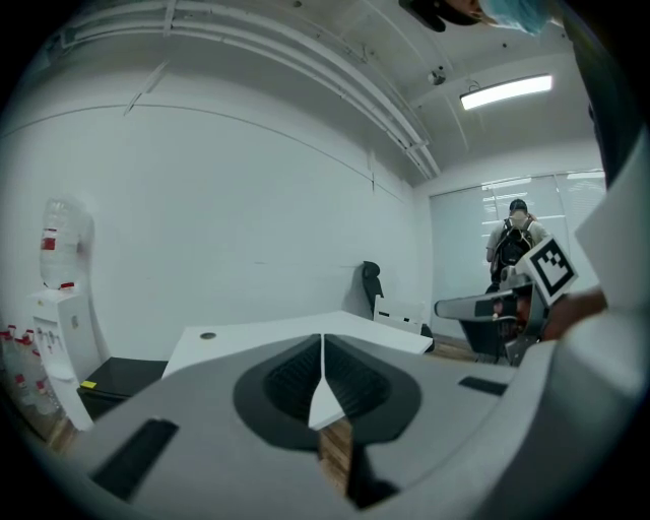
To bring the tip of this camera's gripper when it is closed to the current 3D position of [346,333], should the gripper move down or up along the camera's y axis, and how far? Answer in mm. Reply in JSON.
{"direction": "down", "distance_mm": 279}

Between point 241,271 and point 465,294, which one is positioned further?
point 465,294

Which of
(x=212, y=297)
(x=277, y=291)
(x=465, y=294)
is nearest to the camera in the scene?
(x=212, y=297)

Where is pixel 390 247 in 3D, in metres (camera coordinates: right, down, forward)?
(0.877, -0.166, 1.929)

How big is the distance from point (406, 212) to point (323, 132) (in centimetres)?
179.5

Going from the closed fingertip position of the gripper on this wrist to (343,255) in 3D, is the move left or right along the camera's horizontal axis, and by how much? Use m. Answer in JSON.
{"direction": "right", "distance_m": 0.174}

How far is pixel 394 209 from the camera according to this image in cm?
205.6

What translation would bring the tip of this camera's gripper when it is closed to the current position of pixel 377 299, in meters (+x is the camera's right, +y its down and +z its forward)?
(0.384, 0.237, 0.968)

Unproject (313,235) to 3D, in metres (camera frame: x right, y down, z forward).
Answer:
(-0.087, -0.200, 1.218)

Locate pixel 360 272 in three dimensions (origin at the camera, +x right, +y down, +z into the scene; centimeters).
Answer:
(36.7, 13.2, 154.0)

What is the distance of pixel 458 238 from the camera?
79.35 inches

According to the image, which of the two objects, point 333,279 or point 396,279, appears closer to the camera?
point 333,279

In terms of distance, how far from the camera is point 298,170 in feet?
3.754

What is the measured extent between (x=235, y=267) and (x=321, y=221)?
757mm

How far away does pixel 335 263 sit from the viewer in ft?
4.422

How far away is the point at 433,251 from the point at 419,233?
0.406 metres

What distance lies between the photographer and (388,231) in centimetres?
192.2

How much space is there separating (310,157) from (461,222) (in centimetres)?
250.5

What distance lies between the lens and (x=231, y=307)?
2.740 ft

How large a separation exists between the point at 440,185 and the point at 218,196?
322.3 centimetres

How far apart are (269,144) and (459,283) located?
10.027 feet

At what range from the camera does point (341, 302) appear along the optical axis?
138.1 cm

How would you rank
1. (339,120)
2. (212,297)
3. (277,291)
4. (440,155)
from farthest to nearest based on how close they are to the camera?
(440,155), (339,120), (277,291), (212,297)

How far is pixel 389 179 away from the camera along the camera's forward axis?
205.4 cm

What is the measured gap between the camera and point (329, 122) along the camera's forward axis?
1.379 meters

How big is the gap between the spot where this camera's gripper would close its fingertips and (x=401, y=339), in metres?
0.614
